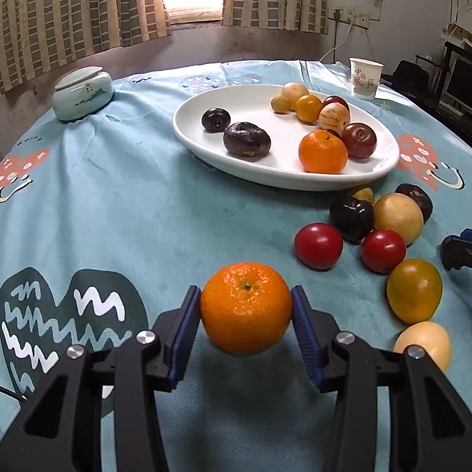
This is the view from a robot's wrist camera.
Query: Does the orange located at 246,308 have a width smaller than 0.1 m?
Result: Yes
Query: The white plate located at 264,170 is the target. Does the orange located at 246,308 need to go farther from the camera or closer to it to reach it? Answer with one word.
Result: Farther
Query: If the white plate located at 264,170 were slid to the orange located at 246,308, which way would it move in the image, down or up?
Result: Down
